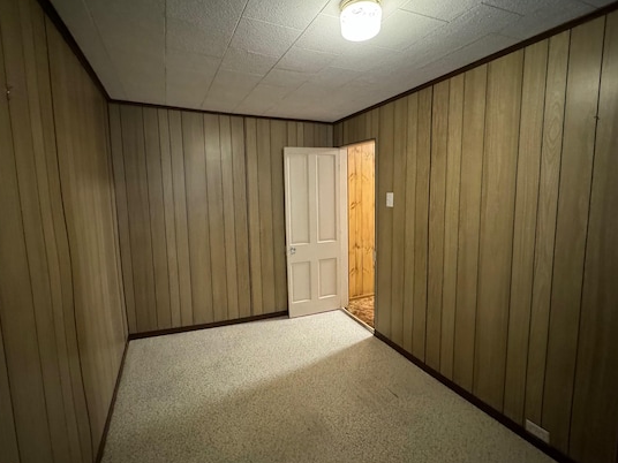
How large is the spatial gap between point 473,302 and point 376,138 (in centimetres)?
174

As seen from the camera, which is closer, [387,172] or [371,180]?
[387,172]

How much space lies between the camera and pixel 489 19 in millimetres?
1487

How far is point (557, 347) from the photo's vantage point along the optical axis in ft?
5.77

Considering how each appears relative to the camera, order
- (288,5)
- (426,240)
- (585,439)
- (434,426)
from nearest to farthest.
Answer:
1. (288,5)
2. (585,439)
3. (434,426)
4. (426,240)

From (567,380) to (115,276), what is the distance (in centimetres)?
328

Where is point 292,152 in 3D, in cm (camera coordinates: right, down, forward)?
(-21, -94, 340)

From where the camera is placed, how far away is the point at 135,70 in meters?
1.99

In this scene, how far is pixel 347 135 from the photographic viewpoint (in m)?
3.45

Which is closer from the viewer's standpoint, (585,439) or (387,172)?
(585,439)

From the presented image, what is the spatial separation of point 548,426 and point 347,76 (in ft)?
8.51

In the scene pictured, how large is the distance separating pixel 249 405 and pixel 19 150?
205 cm

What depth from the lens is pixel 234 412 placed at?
210 cm

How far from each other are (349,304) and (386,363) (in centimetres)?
144

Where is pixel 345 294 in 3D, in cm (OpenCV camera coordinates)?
(47, 82, 393)

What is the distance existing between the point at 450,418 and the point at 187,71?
10.0ft

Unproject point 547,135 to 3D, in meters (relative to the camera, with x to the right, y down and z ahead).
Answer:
(1.35, -0.55, 1.70)

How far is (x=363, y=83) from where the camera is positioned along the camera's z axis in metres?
2.33

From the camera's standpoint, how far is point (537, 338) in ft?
6.04

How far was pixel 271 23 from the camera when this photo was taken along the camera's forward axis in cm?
145

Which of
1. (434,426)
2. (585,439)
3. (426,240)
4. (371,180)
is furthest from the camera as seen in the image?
(371,180)

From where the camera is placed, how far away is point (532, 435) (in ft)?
6.27

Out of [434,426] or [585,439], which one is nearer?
[585,439]
